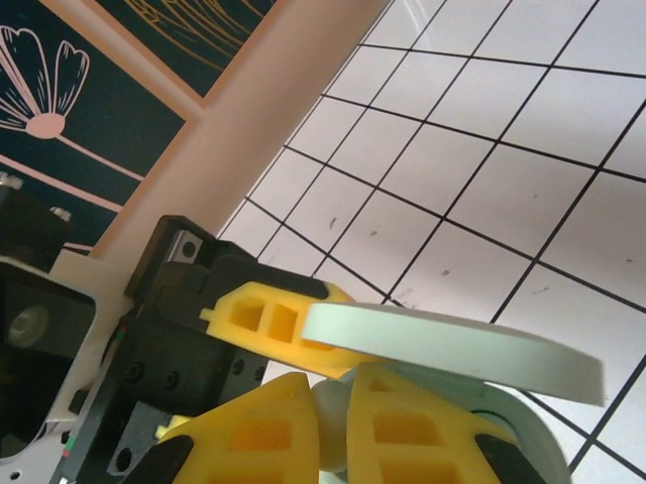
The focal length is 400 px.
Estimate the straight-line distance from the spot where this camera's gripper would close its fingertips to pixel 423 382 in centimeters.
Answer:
2.2

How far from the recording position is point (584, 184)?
0.35m

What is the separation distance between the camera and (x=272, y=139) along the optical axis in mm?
648

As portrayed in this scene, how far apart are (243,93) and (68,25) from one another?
240 millimetres

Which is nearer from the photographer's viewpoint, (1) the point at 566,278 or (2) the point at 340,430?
(2) the point at 340,430

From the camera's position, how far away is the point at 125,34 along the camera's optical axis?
1.654 feet

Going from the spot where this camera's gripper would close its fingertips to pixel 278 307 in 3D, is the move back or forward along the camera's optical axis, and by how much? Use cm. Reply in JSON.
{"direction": "forward", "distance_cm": 3.0}

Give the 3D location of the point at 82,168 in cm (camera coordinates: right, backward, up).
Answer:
(-32.3, -53.2, 10.4)

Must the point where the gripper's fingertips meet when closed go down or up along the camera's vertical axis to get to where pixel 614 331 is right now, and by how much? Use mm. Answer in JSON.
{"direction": "down", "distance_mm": 29}

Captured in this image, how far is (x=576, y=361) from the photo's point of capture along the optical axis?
0.224ft

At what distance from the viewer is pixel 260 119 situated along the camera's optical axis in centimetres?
66.0

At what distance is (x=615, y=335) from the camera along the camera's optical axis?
29.4 centimetres

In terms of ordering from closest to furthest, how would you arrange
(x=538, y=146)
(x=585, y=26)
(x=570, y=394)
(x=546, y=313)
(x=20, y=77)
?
(x=570, y=394), (x=546, y=313), (x=538, y=146), (x=585, y=26), (x=20, y=77)

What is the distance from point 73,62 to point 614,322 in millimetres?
624

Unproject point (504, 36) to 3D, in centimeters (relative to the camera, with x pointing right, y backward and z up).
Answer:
(21.7, -47.2, 25.0)

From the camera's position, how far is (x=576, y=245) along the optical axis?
1.094 feet

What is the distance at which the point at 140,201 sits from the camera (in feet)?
1.95

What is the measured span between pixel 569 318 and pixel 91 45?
0.60 m

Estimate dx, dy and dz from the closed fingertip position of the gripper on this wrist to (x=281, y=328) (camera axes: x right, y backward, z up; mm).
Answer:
(-15, -29, 9)

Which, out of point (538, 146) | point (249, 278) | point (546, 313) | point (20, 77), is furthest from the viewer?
point (20, 77)

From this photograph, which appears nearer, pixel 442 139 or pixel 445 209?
pixel 445 209

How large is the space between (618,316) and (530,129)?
201mm

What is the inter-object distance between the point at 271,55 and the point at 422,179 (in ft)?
1.15

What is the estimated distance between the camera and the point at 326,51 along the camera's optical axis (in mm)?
687

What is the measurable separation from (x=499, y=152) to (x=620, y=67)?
13.1 centimetres

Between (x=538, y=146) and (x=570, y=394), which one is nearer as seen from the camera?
(x=570, y=394)

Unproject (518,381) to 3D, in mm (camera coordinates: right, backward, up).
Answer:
(32, -65, -22)
